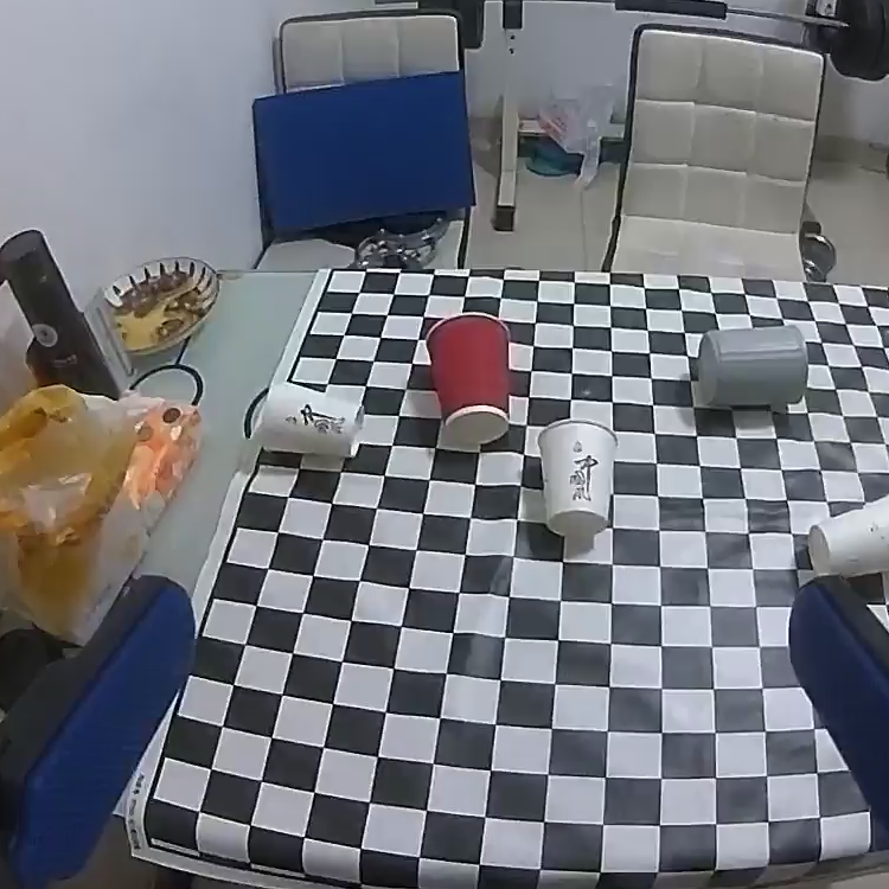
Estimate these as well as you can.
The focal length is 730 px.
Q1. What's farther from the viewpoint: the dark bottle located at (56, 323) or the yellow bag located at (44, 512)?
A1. dark bottle

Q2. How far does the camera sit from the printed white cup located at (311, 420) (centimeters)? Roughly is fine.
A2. 68

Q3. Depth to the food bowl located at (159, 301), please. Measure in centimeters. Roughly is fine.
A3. 88

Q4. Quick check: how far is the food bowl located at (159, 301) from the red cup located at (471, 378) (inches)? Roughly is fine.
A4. 18

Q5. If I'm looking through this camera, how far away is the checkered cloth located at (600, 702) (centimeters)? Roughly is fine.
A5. 54

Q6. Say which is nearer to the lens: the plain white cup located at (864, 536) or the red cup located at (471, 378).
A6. plain white cup

